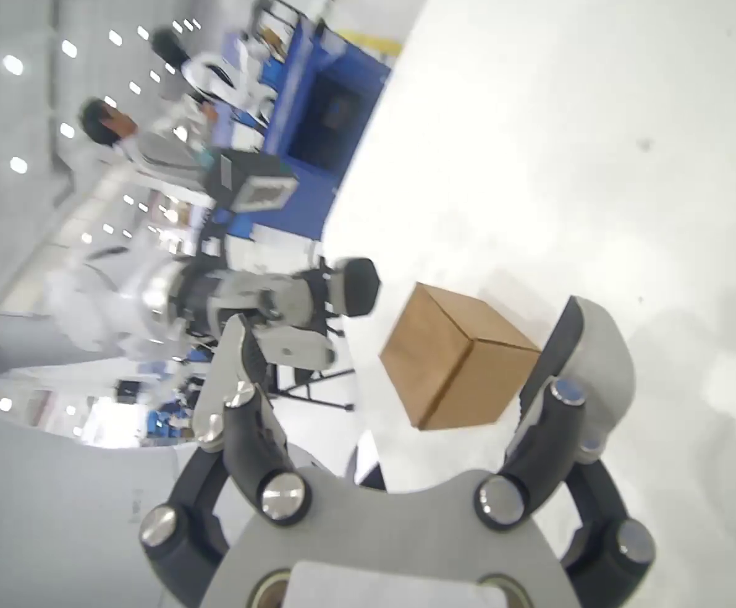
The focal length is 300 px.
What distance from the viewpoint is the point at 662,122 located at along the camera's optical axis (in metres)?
0.17

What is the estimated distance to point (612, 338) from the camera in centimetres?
7.4

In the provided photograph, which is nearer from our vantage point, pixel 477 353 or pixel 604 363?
pixel 604 363

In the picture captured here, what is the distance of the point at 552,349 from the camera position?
87mm

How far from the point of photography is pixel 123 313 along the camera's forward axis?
242mm

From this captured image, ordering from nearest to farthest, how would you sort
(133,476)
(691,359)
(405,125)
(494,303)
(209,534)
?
(209,534)
(691,359)
(494,303)
(133,476)
(405,125)

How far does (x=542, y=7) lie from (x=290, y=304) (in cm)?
38.5

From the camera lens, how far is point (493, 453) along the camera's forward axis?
0.24m

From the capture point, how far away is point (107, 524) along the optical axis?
0.986ft

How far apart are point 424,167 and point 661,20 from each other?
26.3 cm

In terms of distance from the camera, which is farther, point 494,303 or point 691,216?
point 494,303

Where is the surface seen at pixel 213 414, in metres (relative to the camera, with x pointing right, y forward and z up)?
(-0.044, 0.086, -0.031)

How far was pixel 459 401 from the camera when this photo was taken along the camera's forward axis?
0.20 meters

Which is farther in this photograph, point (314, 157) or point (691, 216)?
point (314, 157)

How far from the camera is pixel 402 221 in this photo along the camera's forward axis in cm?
42.1

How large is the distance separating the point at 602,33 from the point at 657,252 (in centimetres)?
19.6

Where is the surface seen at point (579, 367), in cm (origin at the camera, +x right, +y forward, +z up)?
(5.6, 7.3, -1.7)

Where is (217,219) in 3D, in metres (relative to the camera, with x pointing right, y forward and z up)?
(-0.122, 0.244, 0.070)

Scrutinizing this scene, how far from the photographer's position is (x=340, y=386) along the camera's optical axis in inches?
76.73

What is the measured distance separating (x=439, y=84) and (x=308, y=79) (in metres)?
0.59

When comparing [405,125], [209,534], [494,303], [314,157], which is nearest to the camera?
[209,534]

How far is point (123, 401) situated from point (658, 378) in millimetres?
5118

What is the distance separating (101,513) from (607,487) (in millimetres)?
454
